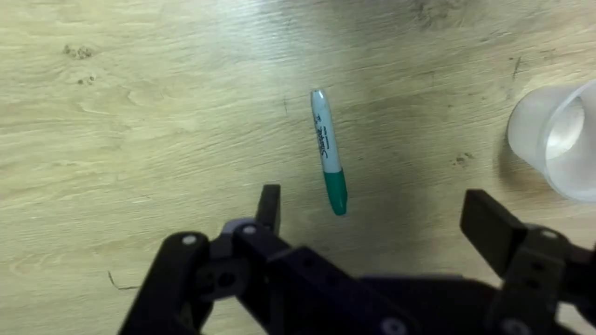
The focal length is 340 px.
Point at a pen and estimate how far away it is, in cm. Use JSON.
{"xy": [329, 144], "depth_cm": 35.2}
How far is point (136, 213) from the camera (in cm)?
38.3
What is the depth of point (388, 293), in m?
0.09
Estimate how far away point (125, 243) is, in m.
0.39
